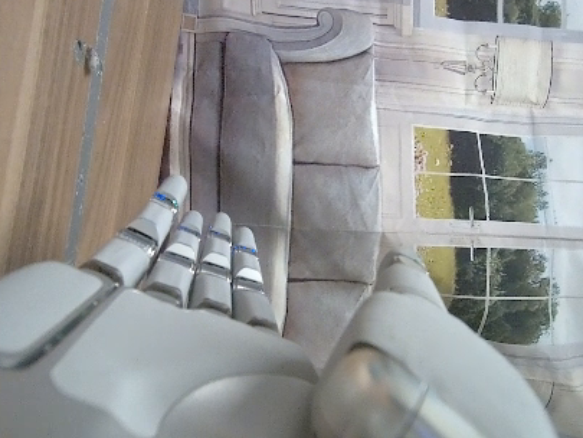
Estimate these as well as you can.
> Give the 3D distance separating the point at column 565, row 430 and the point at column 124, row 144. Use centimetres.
My estimate is 84.0 centimetres.
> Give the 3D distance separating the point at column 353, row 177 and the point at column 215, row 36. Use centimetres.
My estimate is 31.4 centimetres.
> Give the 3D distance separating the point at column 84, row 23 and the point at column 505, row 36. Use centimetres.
My estimate is 68.7 centimetres.
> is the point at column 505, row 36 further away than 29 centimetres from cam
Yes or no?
yes
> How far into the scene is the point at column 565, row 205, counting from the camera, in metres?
The point at column 565, row 205 sits about 0.603 metres away.
